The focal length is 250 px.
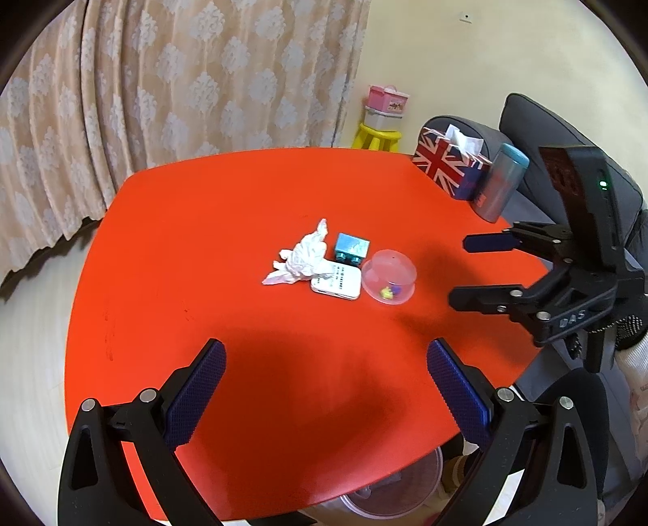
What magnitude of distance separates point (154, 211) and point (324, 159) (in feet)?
1.05

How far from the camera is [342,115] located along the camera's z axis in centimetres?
119.8

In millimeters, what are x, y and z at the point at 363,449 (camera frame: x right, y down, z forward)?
(27, 129, 149)

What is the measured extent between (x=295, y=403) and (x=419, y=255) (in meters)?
0.23

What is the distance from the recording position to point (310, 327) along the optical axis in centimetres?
21.2

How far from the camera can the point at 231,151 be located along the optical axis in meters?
1.03

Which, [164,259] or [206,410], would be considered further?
[164,259]

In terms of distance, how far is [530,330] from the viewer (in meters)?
0.10

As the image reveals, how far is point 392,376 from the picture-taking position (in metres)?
0.19

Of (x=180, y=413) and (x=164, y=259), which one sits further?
(x=164, y=259)

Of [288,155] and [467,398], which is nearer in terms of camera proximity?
[467,398]

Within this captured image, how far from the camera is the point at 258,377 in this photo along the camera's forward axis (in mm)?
175

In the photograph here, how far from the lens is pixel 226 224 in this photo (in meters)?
0.28

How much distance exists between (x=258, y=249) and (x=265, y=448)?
19.6 centimetres

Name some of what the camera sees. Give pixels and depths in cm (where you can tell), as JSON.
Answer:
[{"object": "clear plastic dome", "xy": [389, 281]}, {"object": "clear bin", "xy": [389, 485]}, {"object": "red table", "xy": [202, 251], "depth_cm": 24.8}, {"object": "grey-blue tumbler", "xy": [502, 182], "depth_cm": 35.5}, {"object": "crumpled white tissue", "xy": [301, 259], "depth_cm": 21.8}, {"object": "small blue box", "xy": [352, 247], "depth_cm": 24.4}]

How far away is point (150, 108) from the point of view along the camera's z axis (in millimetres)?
595

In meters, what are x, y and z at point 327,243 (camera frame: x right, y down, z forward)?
(0.000, -0.036, 0.288)

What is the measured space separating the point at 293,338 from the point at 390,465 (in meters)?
0.13
